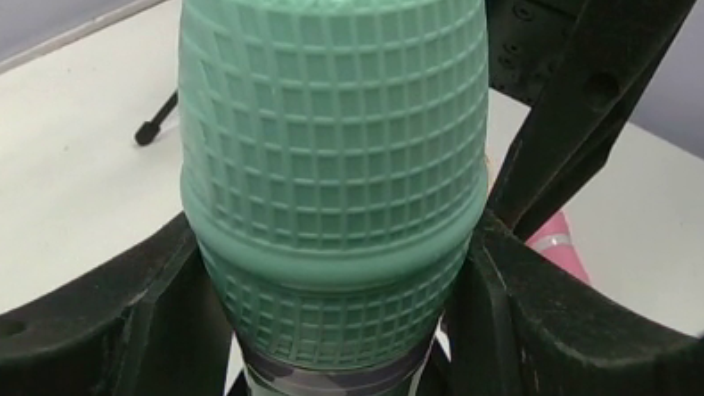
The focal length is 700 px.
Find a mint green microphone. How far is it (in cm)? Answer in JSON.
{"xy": [335, 36], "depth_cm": 7.3}
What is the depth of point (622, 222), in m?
0.626
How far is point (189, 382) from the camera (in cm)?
10.2
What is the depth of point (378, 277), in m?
0.088
